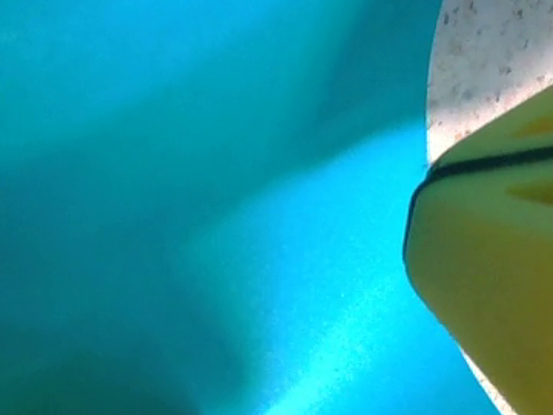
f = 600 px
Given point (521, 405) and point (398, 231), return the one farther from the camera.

point (398, 231)

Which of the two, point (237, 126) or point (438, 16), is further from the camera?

point (438, 16)

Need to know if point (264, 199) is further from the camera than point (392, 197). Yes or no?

no

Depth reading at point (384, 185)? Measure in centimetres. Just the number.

10.0

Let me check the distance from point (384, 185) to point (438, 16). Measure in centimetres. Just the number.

2.9

